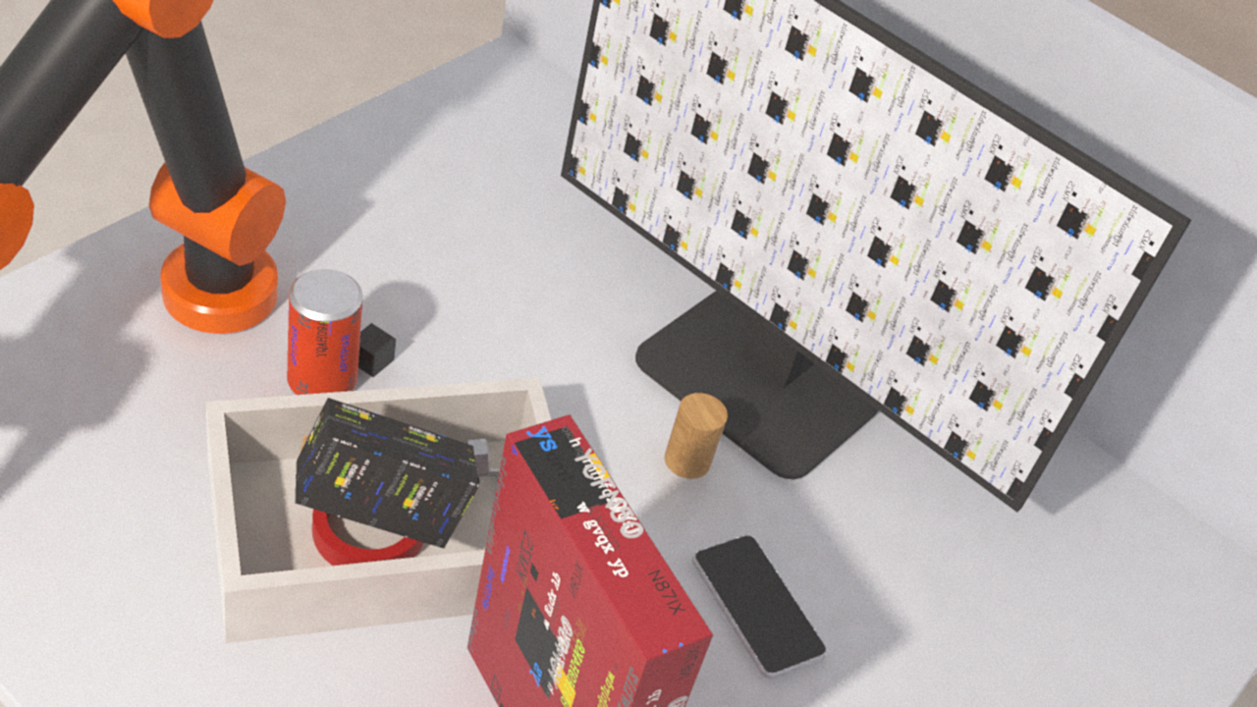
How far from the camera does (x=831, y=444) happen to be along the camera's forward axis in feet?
5.03

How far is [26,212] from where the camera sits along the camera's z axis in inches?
48.75

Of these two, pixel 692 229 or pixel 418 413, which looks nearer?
pixel 418 413

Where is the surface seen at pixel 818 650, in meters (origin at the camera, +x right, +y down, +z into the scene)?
(0.168, 0.262, 1.364)

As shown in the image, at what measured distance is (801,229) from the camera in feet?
4.71

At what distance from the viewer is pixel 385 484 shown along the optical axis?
1.26 metres

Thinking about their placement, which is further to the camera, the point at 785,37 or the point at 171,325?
the point at 171,325

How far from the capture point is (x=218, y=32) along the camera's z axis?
2.95 meters

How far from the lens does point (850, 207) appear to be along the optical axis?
4.536 ft

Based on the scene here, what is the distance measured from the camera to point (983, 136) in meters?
1.25

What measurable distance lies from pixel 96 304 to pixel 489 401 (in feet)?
1.34

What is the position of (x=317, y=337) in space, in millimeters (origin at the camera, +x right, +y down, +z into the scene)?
(-281, -15, 1395)

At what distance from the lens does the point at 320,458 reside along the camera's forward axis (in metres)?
1.24

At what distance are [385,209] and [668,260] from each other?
311 millimetres

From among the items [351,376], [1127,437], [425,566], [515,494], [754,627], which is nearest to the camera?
[515,494]

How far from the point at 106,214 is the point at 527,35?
39.67 inches

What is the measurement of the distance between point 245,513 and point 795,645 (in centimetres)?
50.0
